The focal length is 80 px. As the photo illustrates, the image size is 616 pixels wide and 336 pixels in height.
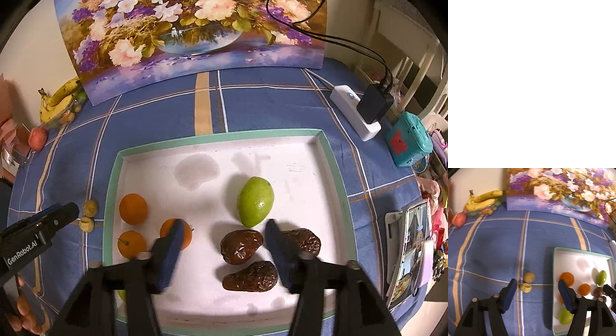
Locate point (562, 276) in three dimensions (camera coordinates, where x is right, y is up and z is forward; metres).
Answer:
(0.072, -0.056, 0.172)

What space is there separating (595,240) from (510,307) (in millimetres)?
404

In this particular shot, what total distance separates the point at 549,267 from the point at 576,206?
0.301 m

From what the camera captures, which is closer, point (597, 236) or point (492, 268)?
point (492, 268)

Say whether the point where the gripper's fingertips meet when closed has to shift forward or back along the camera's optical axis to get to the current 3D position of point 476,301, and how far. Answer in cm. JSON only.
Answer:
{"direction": "back", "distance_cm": 7.1}

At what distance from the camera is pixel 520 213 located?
0.304 metres

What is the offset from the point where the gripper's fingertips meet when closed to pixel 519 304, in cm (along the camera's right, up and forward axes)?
(-3.8, -7.8, 3.0)

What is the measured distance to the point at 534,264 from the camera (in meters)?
0.206

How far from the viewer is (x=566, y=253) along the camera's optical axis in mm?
219

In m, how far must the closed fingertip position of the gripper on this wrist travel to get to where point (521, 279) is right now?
0.072

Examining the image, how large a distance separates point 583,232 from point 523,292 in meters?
0.314

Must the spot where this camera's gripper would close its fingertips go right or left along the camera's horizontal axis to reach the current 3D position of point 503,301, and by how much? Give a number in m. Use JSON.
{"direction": "left", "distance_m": 0.036}

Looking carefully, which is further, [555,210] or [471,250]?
[555,210]

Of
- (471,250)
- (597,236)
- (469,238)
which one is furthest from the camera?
(597,236)

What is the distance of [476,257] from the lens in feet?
0.660

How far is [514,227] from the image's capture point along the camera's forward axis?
259mm

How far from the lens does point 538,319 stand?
14.1cm

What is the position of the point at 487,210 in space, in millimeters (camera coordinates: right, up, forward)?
(-202, 190, 281)

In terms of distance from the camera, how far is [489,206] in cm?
26.8

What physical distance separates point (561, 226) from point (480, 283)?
33.1cm

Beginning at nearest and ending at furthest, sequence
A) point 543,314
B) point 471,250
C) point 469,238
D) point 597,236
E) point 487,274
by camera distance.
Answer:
point 543,314, point 487,274, point 471,250, point 469,238, point 597,236

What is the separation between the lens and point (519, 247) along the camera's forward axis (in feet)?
0.740

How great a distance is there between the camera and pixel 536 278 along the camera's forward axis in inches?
7.49

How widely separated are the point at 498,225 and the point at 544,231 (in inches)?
6.56

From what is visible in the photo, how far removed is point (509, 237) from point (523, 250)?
6.5cm

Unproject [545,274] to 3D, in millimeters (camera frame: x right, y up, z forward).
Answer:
(34, -57, 197)

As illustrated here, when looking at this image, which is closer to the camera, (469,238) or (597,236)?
(469,238)
